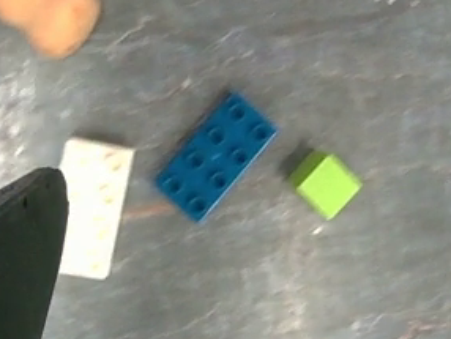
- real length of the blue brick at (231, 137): 6.2 cm
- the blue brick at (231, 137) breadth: 3.3 cm
